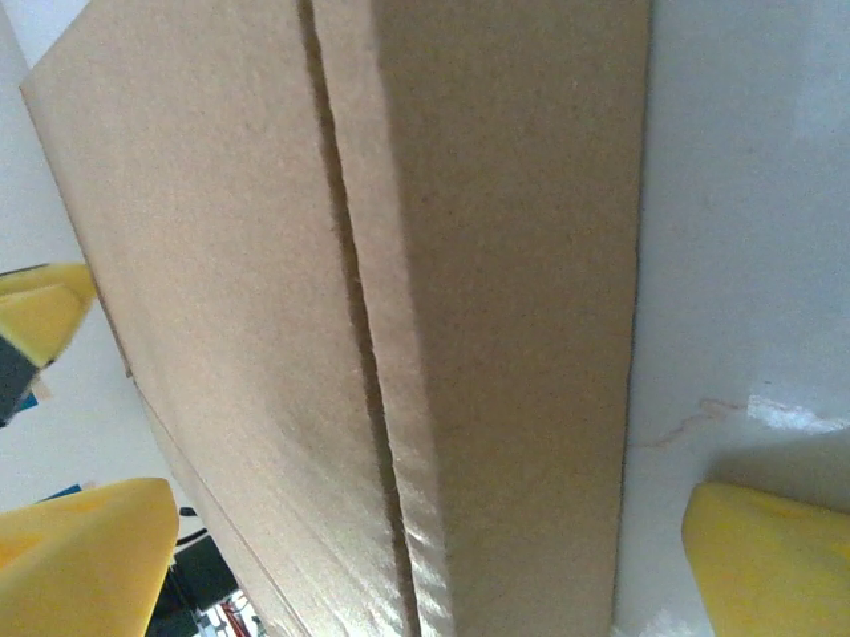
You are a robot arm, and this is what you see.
Input: From where this photo was taken, how far away is the brown cardboard @ (488, 118)? Roughly is fine.
Output: About 0.05 metres.
Input: How much should the claw move across and up or down to aim at the brown cardboard @ (488, 118)? Roughly is fine.
Output: 0.01 metres right / 0.07 metres up.
